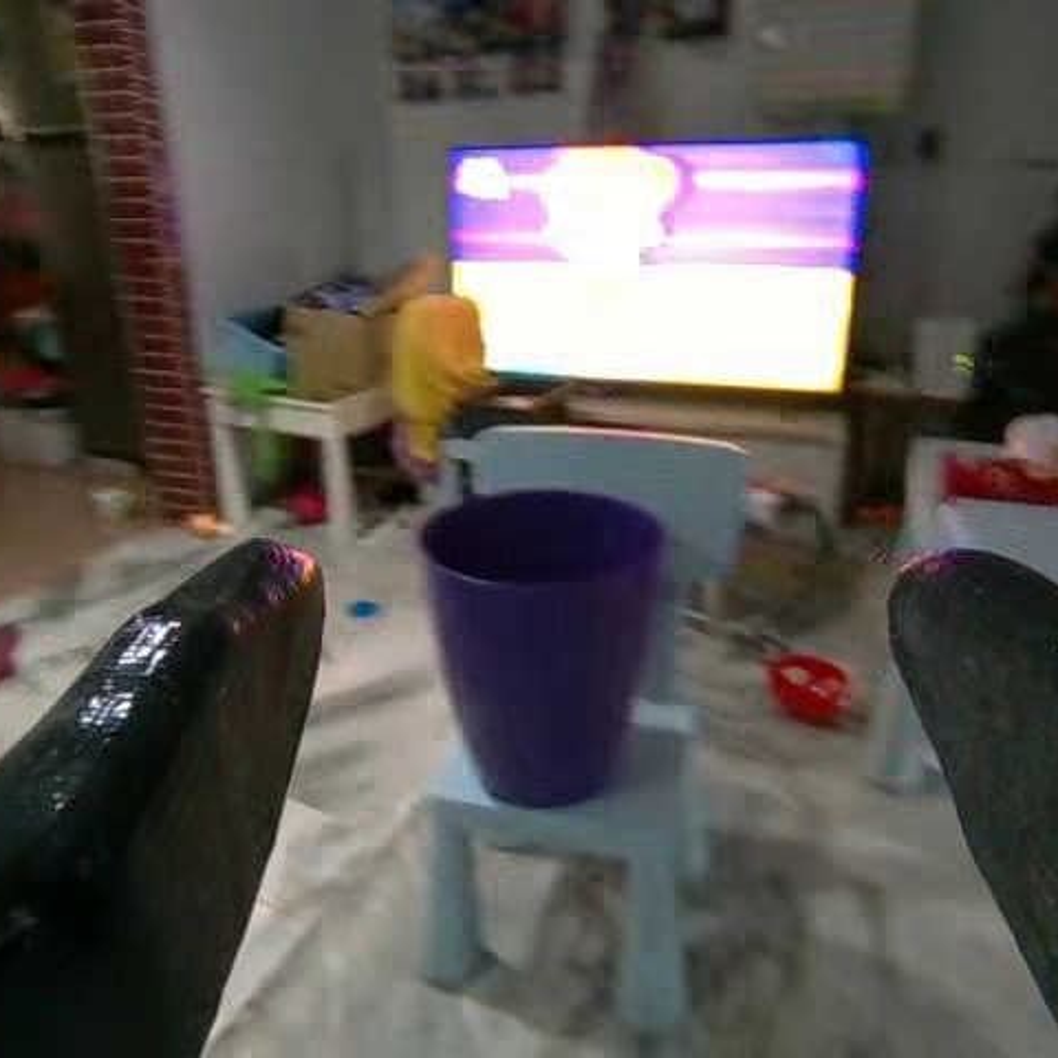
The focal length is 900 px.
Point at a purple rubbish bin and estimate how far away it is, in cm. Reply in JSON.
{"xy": [505, 622], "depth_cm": 87.6}
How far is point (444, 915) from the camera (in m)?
1.074
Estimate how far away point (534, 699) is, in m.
0.909
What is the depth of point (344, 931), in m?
1.187
